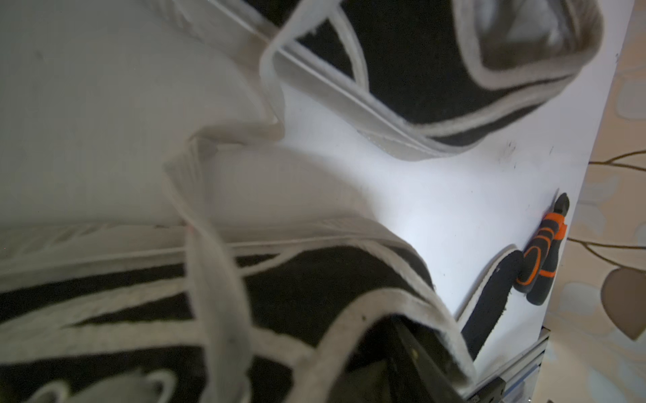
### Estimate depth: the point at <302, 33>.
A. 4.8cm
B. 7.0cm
B

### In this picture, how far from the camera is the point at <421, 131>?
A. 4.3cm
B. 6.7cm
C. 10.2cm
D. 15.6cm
C

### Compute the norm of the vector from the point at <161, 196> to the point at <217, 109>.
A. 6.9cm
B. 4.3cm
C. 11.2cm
B

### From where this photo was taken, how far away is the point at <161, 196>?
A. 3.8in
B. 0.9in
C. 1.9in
A

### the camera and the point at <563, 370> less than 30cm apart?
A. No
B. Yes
A

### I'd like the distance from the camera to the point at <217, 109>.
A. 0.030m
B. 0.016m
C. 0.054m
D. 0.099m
D

